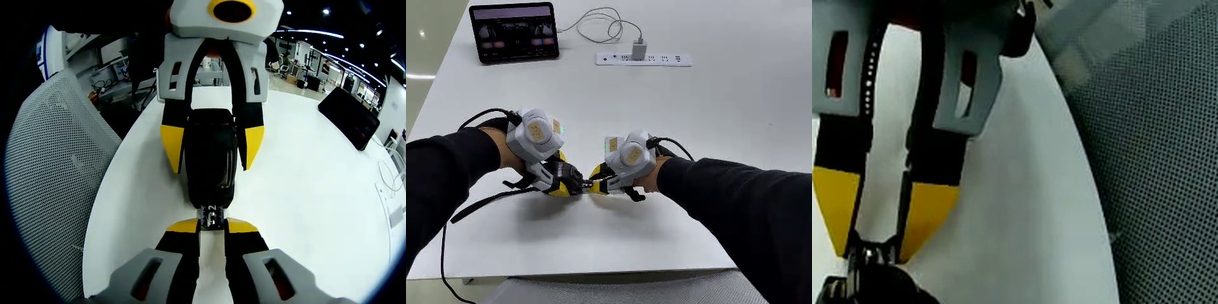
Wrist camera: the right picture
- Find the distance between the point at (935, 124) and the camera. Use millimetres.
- 134 millimeters from the camera.
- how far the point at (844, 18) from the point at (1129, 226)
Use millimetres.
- Close to 256 millimeters.
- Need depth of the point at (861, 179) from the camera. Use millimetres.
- About 127 millimeters from the camera.
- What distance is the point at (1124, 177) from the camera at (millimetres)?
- It's 294 millimeters away.
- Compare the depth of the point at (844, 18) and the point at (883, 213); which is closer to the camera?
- The nearer one is the point at (844, 18).
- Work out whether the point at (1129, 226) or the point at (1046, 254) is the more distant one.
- The point at (1129, 226) is more distant.
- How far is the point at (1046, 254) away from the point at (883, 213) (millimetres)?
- Just about 106 millimeters.
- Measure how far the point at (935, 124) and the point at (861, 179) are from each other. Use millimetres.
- approx 39 millimeters
